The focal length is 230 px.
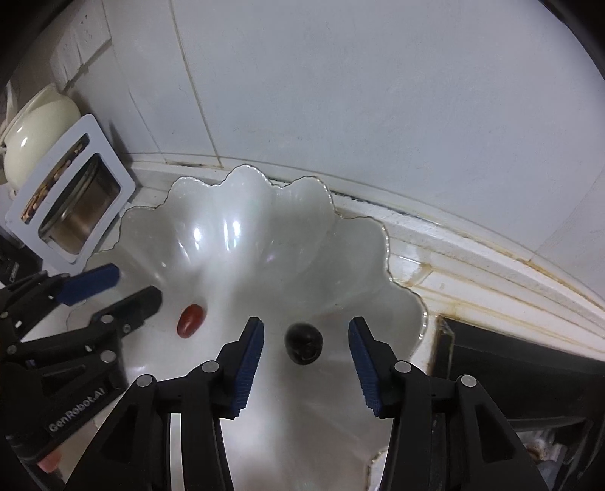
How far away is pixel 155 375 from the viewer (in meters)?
0.162

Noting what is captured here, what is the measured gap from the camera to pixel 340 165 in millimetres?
179

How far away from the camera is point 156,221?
18.8 centimetres

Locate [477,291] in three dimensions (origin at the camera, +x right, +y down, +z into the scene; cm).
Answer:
(17.8, 3.3, 19.3)

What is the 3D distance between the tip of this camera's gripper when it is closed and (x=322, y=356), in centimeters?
5.5

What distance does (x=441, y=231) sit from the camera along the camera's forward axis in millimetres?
181

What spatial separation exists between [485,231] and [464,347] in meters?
0.106

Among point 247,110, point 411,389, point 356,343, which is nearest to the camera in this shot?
point 411,389

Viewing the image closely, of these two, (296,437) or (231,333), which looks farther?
(231,333)

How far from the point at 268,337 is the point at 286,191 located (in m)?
0.120

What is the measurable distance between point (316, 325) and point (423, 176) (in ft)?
0.470

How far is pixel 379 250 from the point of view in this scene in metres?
0.153

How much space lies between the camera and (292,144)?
0.177 m

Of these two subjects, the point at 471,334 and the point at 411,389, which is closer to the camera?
the point at 411,389

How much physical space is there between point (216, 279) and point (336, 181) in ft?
0.461

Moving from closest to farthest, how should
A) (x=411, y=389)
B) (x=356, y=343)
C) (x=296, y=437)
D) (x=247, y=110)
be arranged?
(x=411, y=389) → (x=356, y=343) → (x=296, y=437) → (x=247, y=110)

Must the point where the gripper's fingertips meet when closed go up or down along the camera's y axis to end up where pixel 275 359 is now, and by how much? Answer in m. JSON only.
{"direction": "down", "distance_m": 0.042}

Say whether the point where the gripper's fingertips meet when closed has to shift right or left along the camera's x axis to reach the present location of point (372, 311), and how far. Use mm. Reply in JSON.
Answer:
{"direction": "right", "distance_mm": 46}

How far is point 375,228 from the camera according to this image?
15.3cm

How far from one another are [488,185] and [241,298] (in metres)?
0.224

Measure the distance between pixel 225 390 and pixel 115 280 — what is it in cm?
14.1

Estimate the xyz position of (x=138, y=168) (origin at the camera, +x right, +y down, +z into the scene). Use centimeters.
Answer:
(-25.2, -13.9, 26.7)

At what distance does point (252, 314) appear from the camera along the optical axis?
192 mm

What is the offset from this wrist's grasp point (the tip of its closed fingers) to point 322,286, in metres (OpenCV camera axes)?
(0.013, -0.015, 0.061)

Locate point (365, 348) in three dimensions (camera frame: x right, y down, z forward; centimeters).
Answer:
(2.3, 3.4, 8.4)

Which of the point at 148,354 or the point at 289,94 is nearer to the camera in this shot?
the point at 289,94

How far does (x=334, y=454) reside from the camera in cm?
11.2
